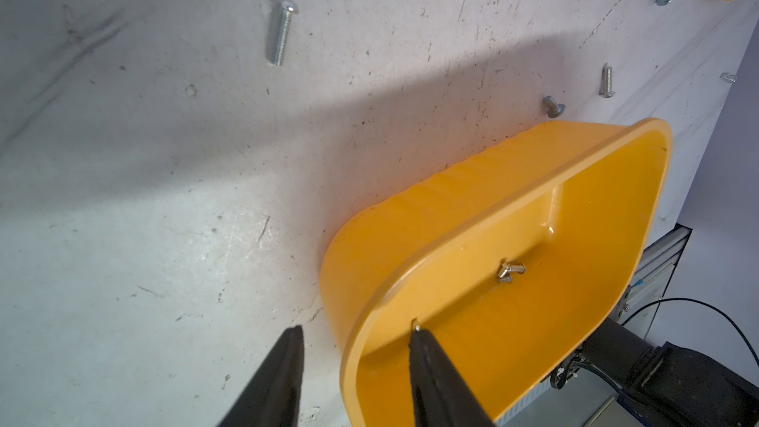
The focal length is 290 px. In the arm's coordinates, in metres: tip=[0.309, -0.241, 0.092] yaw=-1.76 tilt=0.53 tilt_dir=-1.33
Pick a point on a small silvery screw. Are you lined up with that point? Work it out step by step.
Small silvery screw: pixel (607, 93)
Where the gripper would land: (298, 250)
Gap right in the image ≈ 0.265 m
Gap up in the image ≈ 0.079 m
Image right, in the arm's axes = (cos(yaw), sin(yaw)) = (cos(-1.76), sin(-1.76)) = (-0.188, -0.982)
Image up, in the arm's axes = (-sin(yaw), cos(yaw)) = (0.982, -0.188)
Move = gap right * image right + gap up * image up = 0.265 * (-0.188, -0.982) + 0.079 * (0.982, -0.188) = (0.028, -0.275) m
Goal = tip + move = (0.309, -0.241) + (0.028, -0.275) = (0.337, -0.516) m
Distance to move = sqrt(0.028^2 + (-0.275)^2) = 0.276 m
Lined up (within 0.02 m)? 0.276 >= 0.02, so no
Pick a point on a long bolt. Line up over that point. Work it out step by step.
Long bolt: pixel (287, 8)
Where the gripper would land: (298, 250)
Gap right in the image ≈ -0.003 m
Gap up in the image ≈ 0.106 m
Image right, in the arm's axes = (cos(yaw), sin(yaw)) = (cos(-1.76), sin(-1.76)) = (-0.188, -0.982)
Image up, in the arm's axes = (-sin(yaw), cos(yaw)) = (0.982, -0.188)
Move = gap right * image right + gap up * image up = -0.003 * (-0.188, -0.982) + 0.106 * (0.982, -0.188) = (0.105, -0.017) m
Goal = tip + move = (0.309, -0.241) + (0.105, -0.017) = (0.414, -0.258) m
Distance to move = sqrt(0.105^2 + (-0.017)^2) = 0.106 m
Lined up already (within 0.02 m)? 0.106 >= 0.02, so no
